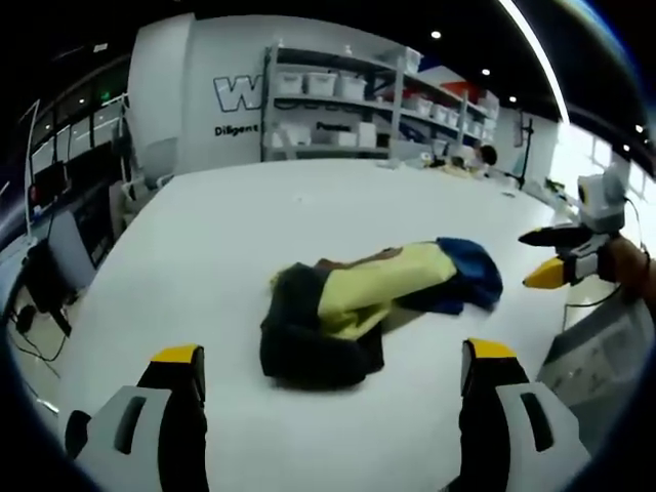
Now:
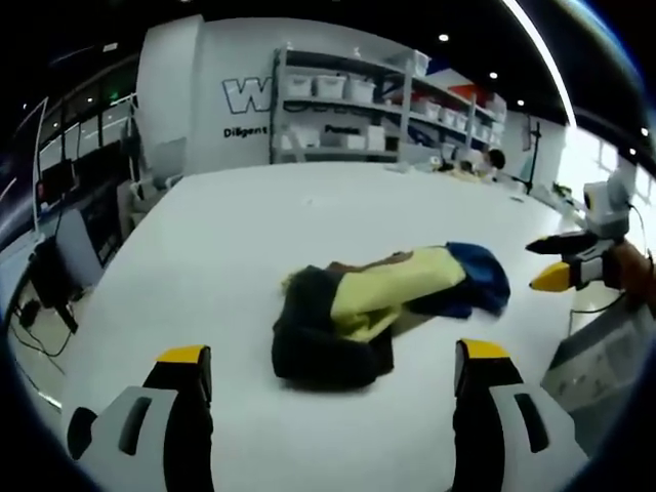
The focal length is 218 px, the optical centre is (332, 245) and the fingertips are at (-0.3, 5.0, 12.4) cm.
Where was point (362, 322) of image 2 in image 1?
[350, 319]
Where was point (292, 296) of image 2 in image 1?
[280, 294]
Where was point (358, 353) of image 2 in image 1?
[346, 350]
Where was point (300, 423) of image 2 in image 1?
[291, 423]
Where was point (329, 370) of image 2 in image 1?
[317, 368]
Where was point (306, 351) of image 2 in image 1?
[294, 349]
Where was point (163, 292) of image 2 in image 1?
[154, 293]
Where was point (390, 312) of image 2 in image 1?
[379, 308]
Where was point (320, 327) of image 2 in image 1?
[307, 325]
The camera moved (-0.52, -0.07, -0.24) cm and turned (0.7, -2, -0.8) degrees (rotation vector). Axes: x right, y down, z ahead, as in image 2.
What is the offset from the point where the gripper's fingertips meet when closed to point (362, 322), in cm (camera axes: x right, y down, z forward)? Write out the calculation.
Same point in image 1: (350, 319)
Lens distortion: small
Corrected for the turn = (350, 319) rotated by (-0.7, 2, 0.8) degrees = (357, 323)
Disparity in x = 357 - 362 = -5 px, too small to triangulate
Estimated depth: about 18.8 cm
Right of the camera: about 2.7 cm
Down from the camera: about 7.0 cm
From the fingertips = (right, down, depth) - fingertips = (2.7, 7.0, 18.8) - (-0.3, 5.0, 12.4) = (3.0, 2.0, 6.4) cm
Would the fingertips close on that exact spot? no
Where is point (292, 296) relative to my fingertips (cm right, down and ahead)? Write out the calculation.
Same point in image 1: (280, 294)
Lens distortion: small
Corrected for the turn = (280, 294) rotated by (-0.7, 2, 0.8) degrees = (287, 296)
Disparity in x = 287 - 292 = -5 px, too small to triangulate
Estimated depth: about 18.7 cm
Right of the camera = (x - centre x) * depth / focal length = (292 - 332) * 18.7 / 218 = -3.4 cm
Down from the camera = (y - centre y) * depth / focal length = (296 - 245) * 18.7 / 218 = 4.4 cm
From the fingertips = (right, down, depth) - fingertips = (-3.4, 4.4, 18.7) - (-0.3, 5.0, 12.4) = (-3.1, -0.6, 6.3) cm
Would the fingertips close on that exact spot? no
